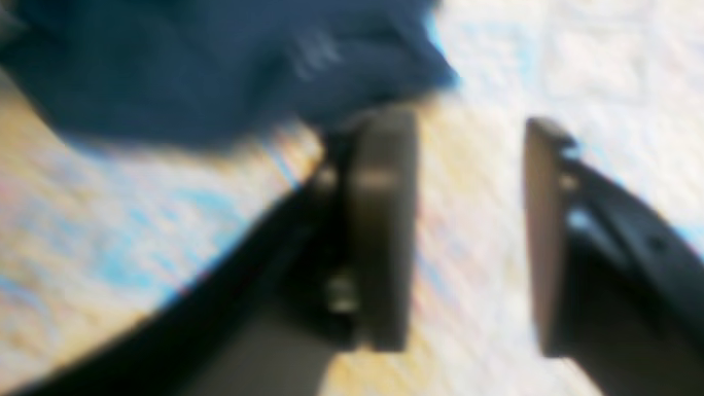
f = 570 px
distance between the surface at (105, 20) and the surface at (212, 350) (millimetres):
509
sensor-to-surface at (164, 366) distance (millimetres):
64
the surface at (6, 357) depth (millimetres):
416
